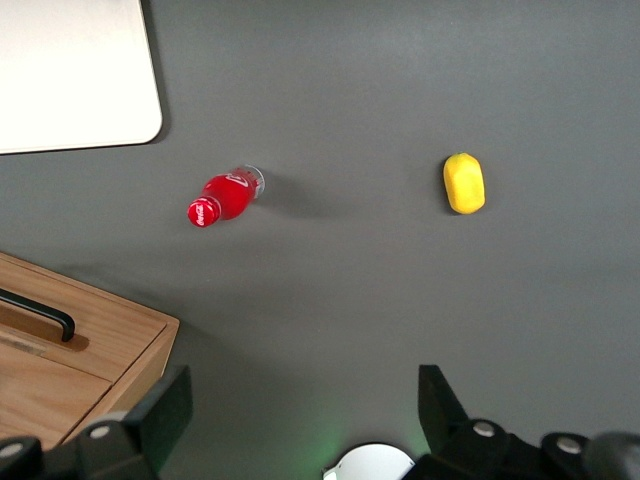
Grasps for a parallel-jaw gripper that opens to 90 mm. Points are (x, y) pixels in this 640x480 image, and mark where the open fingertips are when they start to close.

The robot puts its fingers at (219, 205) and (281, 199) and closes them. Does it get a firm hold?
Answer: No

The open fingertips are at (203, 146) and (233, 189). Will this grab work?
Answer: No

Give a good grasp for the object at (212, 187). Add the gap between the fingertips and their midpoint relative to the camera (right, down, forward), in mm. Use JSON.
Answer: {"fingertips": [[200, 183], [231, 222]], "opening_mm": 51, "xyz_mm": [-112, -38, 396]}

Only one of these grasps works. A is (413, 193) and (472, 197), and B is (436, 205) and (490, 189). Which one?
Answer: B

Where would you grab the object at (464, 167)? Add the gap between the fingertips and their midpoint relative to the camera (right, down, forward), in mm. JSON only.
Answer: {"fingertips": [[436, 179], [486, 187]], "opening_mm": 71, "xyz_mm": [185, -76, 519]}

